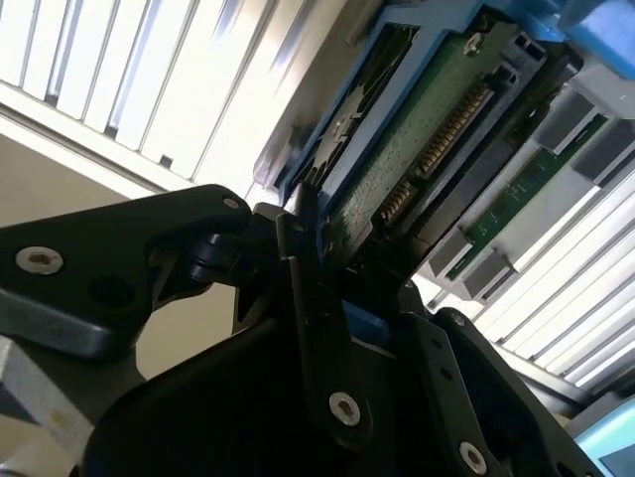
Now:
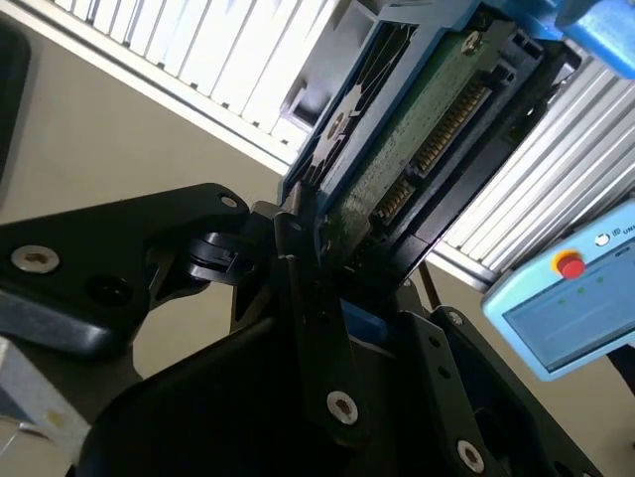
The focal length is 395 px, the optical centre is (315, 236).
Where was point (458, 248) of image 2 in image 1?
[526, 362]
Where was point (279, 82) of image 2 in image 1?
[247, 128]
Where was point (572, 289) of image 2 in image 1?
out of view
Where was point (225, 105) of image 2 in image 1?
[163, 163]
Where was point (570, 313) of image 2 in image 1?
out of view
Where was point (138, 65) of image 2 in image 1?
[12, 101]
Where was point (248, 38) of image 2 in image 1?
[190, 55]
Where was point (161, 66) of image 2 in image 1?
[51, 102]
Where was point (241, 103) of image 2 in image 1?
[188, 161]
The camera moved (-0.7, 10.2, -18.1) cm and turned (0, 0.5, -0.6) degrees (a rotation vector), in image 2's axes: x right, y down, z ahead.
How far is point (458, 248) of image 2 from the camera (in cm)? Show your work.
Same point in image 1: (526, 362)
Lens distortion: small
Without the rotation = (526, 362) rotated by (0, -0.5, 0.6) degrees = (520, 364)
Parallax in y = 364 - 248 = 116 px
Pixels from centre = 364 - 236 = 128 px
Depth = (focal length * move down - pixels from centre * move ahead) / parallax = (395 * 10.2 - 128 * (-18.1)) / 116 = (4029 - (-2316.8)) / 116 = 6345.8 / 116 = 54.7 cm
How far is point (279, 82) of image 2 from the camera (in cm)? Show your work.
Same point in image 1: (247, 128)
Lens distortion: small
Without the rotation = (247, 128) rotated by (0, -0.5, 0.6) degrees = (245, 127)
Parallax in y = 127 - 82 = 45 px
Pixels from centre = 127 - 236 = -109 px
Depth = (focal length * move down - pixels from centre * move ahead) / parallax = (395 * 10.2 - (-109) * (-18.1)) / 45 = (4029 - 1972.9) / 45 = 2056.1 / 45 = 45.7 cm
